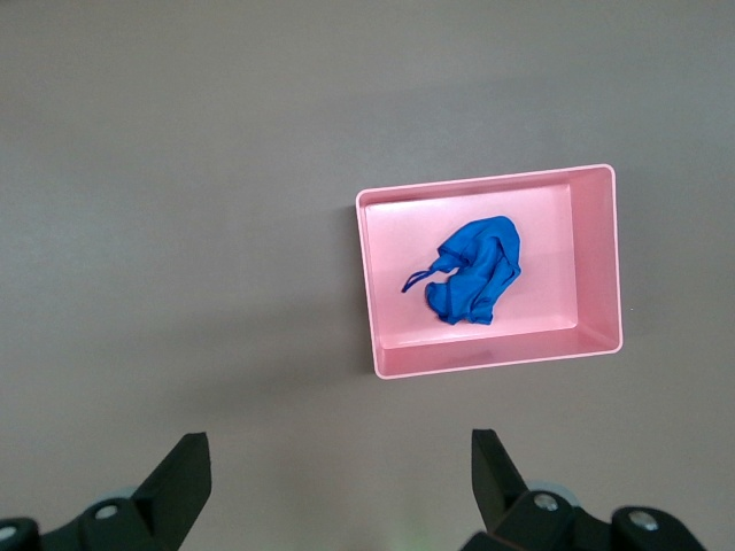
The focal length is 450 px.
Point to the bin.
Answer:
(373, 288)

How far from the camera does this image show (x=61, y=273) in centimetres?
66.1

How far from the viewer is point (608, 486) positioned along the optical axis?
2.332 ft

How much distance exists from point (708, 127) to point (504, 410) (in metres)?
0.51

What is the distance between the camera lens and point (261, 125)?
0.64 meters

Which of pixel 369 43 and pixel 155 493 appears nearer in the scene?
pixel 155 493

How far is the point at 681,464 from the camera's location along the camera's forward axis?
70.6cm

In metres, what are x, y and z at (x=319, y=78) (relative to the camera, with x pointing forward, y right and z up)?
(0.627, -0.072, 0.282)

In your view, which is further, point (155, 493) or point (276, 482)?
point (276, 482)

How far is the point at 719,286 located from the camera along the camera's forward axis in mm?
669

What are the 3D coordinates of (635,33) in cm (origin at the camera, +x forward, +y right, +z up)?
(62.1, 37.4, 34.4)

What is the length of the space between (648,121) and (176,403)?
2.701ft

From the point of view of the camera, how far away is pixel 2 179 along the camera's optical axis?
2.110 ft

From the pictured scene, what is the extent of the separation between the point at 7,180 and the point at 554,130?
2.620 ft

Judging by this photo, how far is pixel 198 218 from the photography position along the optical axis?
652 millimetres

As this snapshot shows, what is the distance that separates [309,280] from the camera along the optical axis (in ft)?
2.18

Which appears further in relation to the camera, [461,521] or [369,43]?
[461,521]

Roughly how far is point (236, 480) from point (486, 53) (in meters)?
0.75
